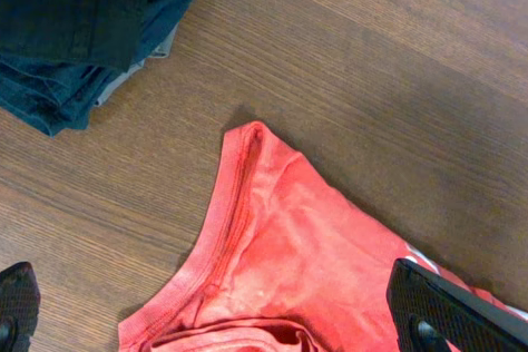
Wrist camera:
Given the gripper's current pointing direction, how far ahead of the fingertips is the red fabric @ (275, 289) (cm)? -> Looks like 14.9 centimeters.
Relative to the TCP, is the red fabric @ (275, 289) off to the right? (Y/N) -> Y
